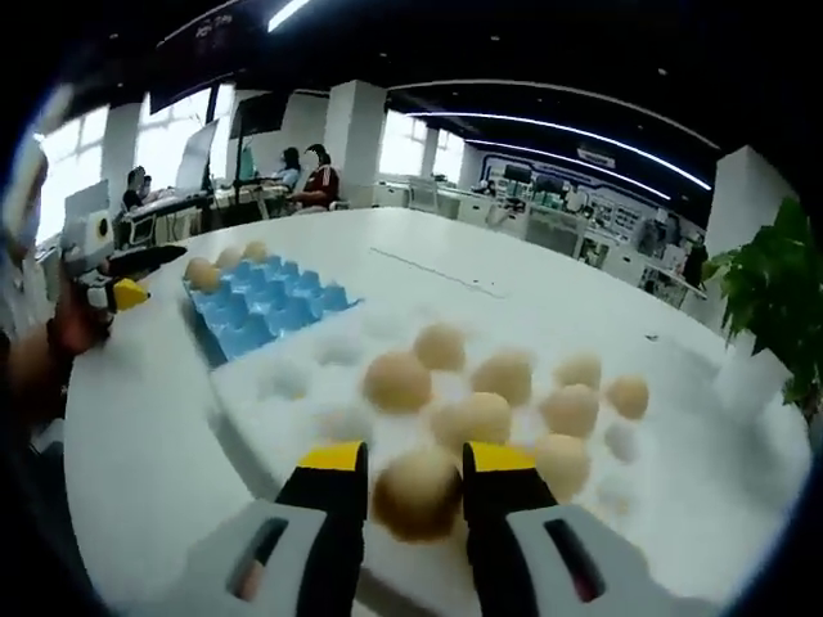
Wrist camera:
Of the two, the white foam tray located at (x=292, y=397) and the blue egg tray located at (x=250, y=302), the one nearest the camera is the white foam tray.
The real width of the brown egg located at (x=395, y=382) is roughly 4.2cm.
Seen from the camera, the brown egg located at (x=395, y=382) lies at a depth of 15.2cm.
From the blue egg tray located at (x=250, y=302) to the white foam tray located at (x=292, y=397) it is 14.2cm.
